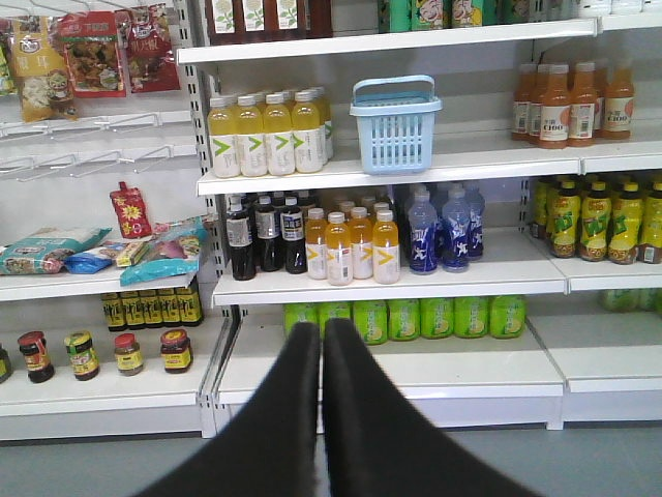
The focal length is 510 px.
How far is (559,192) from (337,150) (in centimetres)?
59.1

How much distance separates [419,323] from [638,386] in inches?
21.96

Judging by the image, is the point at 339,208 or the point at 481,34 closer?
the point at 481,34

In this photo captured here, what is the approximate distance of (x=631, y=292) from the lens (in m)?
1.530

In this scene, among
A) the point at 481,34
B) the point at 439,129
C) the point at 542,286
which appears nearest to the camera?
the point at 481,34

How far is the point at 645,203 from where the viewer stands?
1.254m

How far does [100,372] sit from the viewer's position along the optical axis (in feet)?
4.784

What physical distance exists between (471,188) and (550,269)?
28.5 cm

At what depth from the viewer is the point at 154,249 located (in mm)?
1420

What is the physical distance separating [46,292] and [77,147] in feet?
1.501

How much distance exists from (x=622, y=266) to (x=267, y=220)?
906 mm

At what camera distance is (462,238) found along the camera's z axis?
1.303m

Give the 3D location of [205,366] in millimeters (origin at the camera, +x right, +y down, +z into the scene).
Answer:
(-316, 389, 1448)

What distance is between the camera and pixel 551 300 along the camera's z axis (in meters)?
1.635

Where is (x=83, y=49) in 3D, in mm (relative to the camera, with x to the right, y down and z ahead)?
(-628, -482, 1382)

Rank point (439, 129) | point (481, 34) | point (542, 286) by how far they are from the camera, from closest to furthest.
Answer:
1. point (481, 34)
2. point (542, 286)
3. point (439, 129)

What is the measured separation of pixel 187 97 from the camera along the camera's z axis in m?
1.488

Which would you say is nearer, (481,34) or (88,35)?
(481,34)

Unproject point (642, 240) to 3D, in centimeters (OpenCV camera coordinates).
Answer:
(81.5, 3.0, 128.6)

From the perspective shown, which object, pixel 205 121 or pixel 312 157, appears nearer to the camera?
pixel 312 157

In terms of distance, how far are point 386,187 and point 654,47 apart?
80.9 cm

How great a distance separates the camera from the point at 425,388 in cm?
130.7

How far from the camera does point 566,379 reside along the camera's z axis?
129.0 cm
